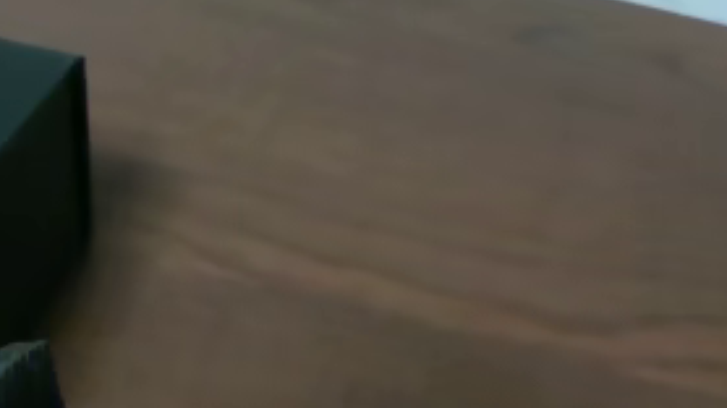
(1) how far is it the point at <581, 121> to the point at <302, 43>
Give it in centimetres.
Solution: roughly 16.5 centimetres
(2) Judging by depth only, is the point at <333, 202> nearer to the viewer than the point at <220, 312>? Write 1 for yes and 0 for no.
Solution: 0
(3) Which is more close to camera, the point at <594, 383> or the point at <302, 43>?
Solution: the point at <594, 383>
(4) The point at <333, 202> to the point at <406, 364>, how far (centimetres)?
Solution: roughly 9.3 centimetres
